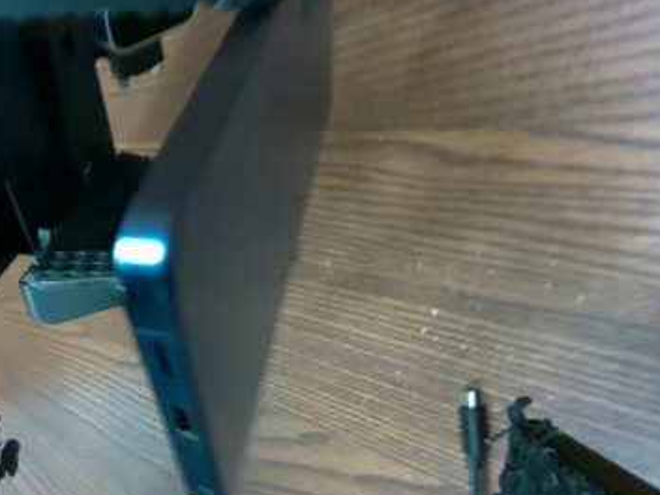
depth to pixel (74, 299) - 17 centimeters
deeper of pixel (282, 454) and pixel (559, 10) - Pixel (282, 454)
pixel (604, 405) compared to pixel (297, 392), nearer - Pixel (604, 405)
